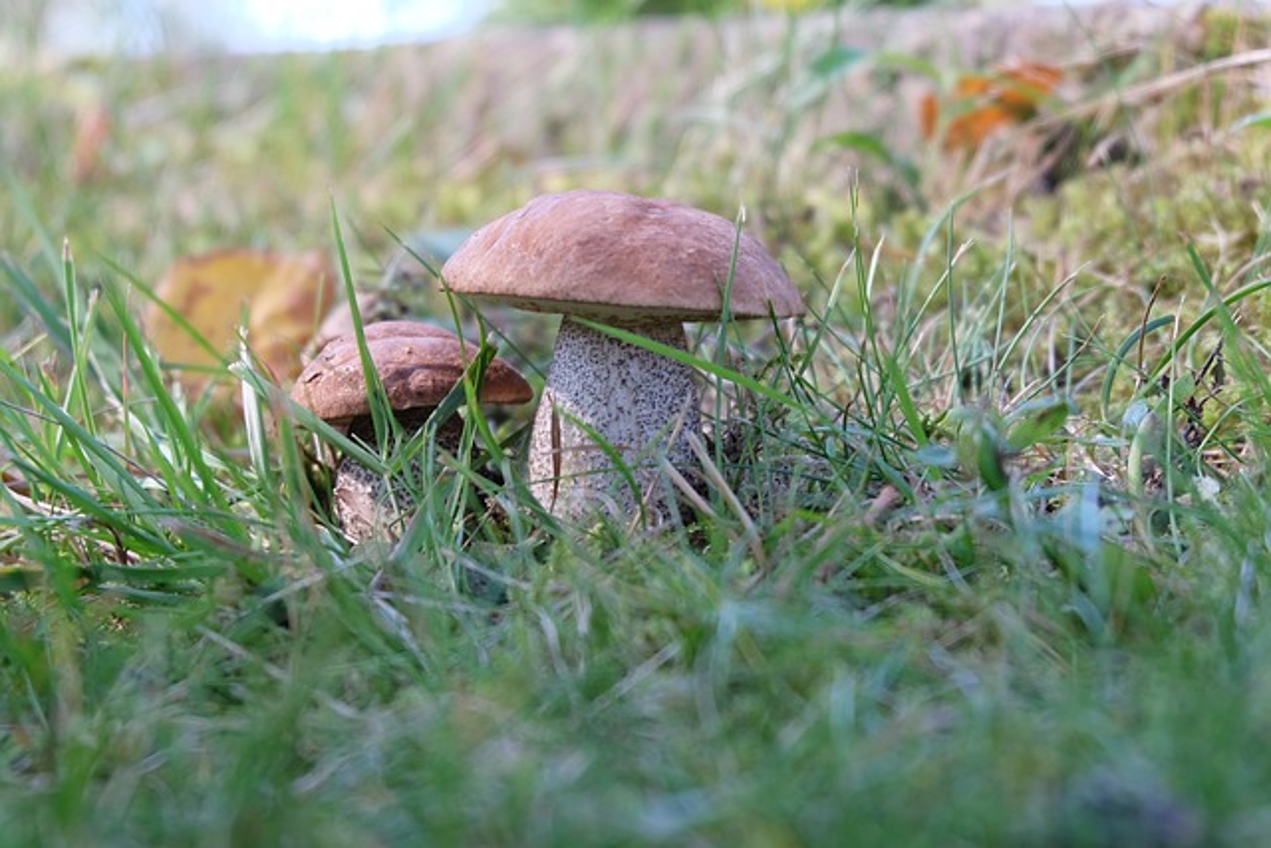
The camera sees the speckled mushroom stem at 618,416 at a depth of 0.41 m.
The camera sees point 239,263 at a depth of 0.55 m.
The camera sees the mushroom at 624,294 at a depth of 0.37 m.
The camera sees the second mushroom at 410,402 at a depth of 0.40 m.
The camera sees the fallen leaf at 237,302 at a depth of 0.55 m.
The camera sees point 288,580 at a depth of 0.35 m.
